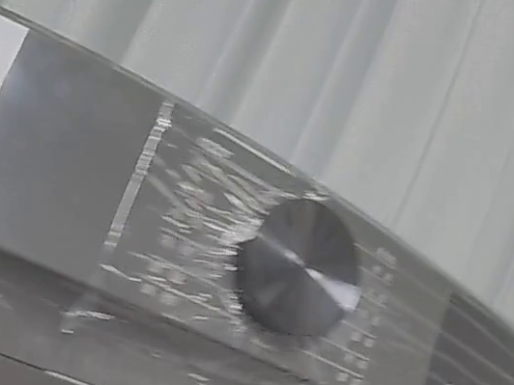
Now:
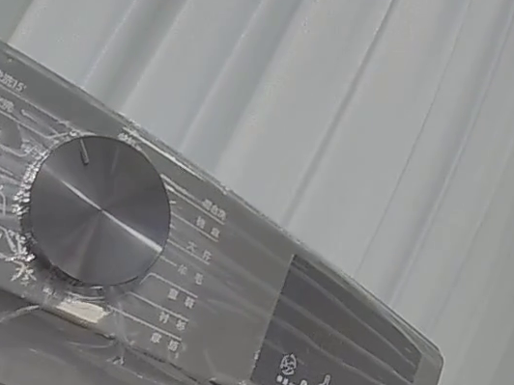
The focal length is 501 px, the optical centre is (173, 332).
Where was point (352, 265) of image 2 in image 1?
[454, 276]
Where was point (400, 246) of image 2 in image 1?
[500, 253]
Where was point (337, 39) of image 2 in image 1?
[429, 49]
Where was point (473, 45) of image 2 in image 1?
out of view
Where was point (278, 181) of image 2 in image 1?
[381, 196]
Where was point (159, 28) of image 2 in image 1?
[259, 51]
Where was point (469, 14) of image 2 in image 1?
out of view
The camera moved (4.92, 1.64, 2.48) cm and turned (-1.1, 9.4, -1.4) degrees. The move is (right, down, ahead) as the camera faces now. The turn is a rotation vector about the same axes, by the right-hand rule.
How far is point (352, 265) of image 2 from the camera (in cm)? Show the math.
Match in image 1: (454, 276)
Lens distortion: too large to triangulate
Depth: about 101.7 cm
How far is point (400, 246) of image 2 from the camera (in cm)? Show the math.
Match in image 1: (500, 253)
Lens distortion: too large to triangulate
Depth: about 108.2 cm
